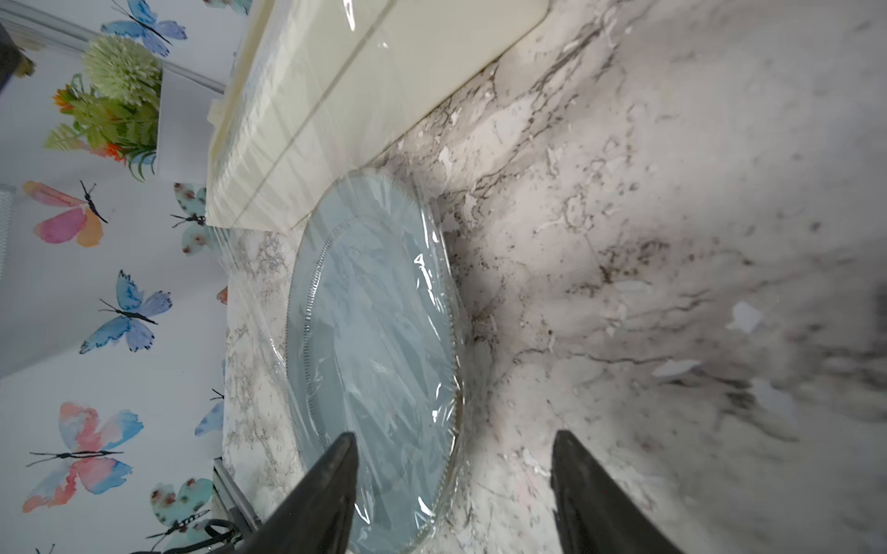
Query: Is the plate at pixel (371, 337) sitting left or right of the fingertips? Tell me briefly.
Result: The plate at pixel (371, 337)? left.
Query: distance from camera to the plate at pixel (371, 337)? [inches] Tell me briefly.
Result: Looks like 7.8in.
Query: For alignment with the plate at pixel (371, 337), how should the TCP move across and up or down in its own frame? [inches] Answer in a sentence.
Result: Move the gripper 1.9in left and 1.3in down.
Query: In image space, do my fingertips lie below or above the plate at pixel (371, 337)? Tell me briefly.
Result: In the picture, the fingertips are below the plate at pixel (371, 337).
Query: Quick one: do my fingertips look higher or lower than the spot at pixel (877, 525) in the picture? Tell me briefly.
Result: The fingertips are higher in the picture.
